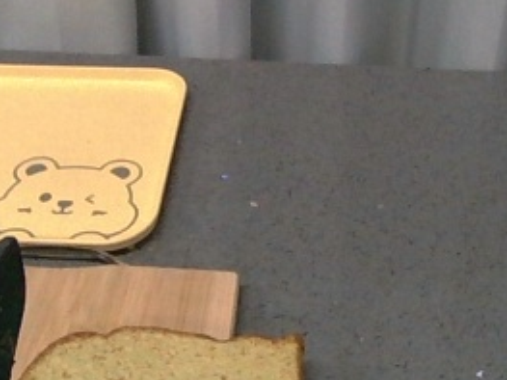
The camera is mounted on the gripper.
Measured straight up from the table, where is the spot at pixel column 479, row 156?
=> It's 0.000 m up.
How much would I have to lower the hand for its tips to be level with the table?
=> The tips are 0.282 m up.
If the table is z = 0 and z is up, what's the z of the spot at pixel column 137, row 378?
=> Its height is 0.028 m.
